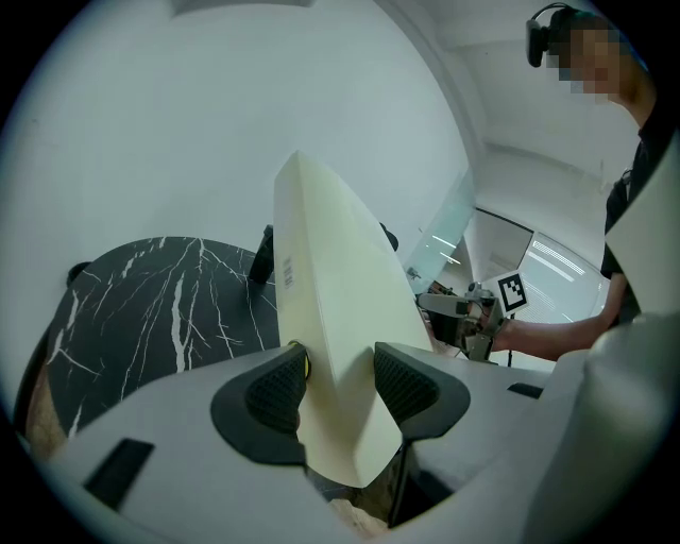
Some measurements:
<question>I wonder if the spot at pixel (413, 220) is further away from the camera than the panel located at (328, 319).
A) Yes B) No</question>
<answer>A) Yes</answer>
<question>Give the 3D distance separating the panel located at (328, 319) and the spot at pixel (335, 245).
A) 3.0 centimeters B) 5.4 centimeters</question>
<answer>B) 5.4 centimeters</answer>
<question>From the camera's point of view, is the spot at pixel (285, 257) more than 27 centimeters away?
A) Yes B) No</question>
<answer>B) No</answer>
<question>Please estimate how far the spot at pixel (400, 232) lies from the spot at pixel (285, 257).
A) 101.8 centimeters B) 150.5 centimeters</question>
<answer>B) 150.5 centimeters</answer>
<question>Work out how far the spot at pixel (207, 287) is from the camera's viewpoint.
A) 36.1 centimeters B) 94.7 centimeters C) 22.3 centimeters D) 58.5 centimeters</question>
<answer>A) 36.1 centimeters</answer>
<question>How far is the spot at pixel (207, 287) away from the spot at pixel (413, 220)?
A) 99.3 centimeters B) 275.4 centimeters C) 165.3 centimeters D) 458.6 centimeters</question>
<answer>C) 165.3 centimeters</answer>
